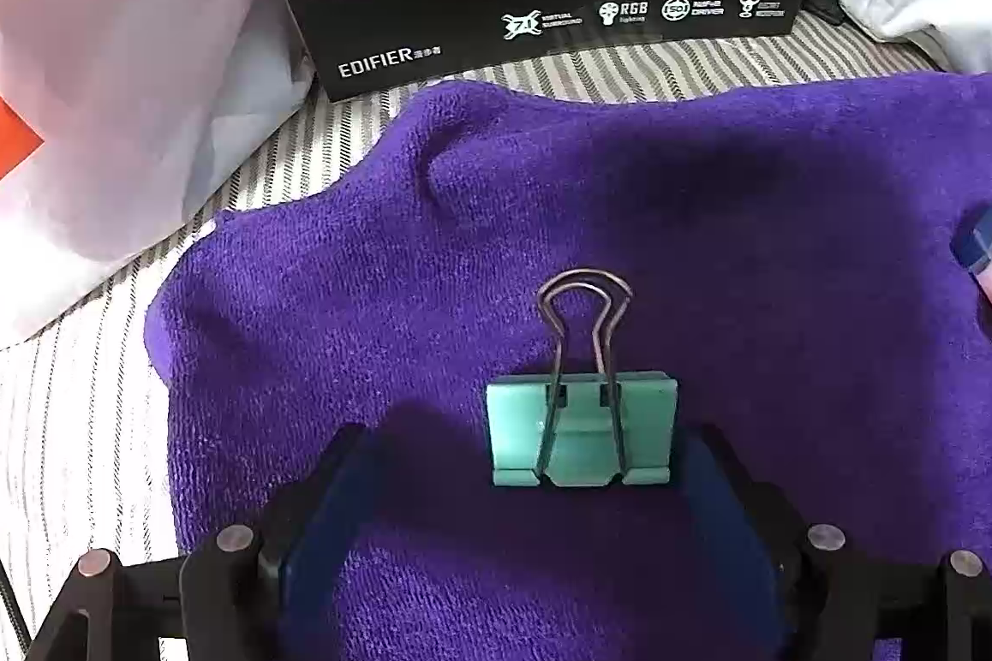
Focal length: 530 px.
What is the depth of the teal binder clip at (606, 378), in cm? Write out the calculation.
True size ≈ 3.6 cm
Endpoints: (500, 378), (670, 378)
Size in pixels = 670 - 500 = 170 px
Distance from the camera = focal length * true size / size in pixels = 530 * 3.6 / 170 = 11.2 cm
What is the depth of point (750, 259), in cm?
14.1
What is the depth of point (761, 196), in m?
0.145
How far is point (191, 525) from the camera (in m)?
0.090
